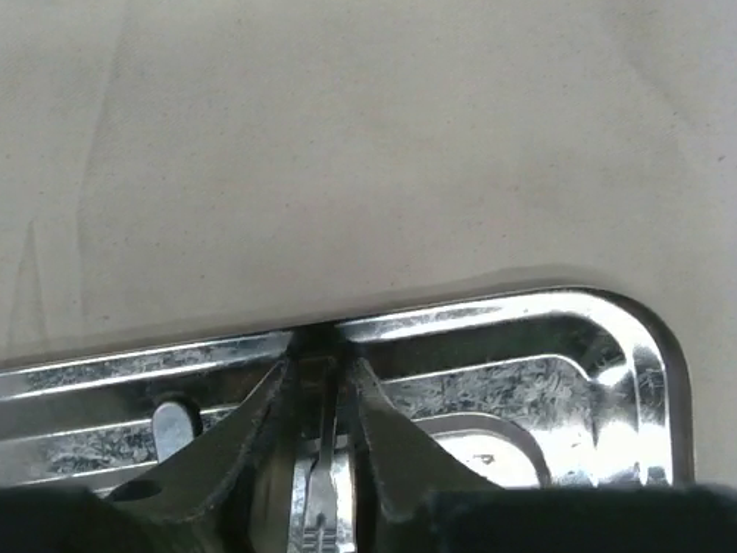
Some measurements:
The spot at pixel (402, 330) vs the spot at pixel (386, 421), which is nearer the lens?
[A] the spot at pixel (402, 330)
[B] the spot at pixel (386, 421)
B
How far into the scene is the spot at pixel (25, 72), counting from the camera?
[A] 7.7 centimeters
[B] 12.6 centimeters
B
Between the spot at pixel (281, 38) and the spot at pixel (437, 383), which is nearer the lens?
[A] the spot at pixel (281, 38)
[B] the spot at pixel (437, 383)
A
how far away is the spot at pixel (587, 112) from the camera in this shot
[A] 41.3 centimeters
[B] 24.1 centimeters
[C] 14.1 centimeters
C
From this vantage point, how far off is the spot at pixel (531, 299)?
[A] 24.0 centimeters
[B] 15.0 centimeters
B
